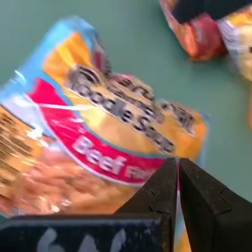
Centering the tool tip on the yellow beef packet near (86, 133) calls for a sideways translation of 4.8 cm to the left.
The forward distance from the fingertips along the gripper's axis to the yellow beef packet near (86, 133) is 1.6 cm.
